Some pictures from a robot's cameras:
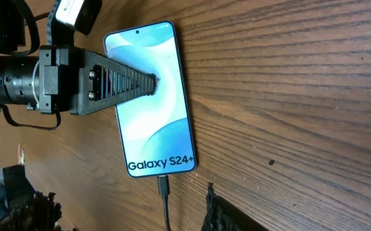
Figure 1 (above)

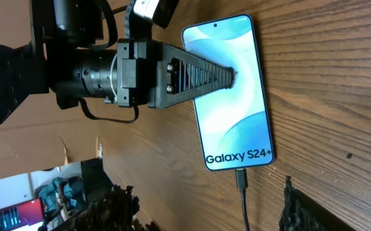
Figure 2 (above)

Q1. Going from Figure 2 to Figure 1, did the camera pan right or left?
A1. right

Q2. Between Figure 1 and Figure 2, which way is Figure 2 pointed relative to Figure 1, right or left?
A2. left

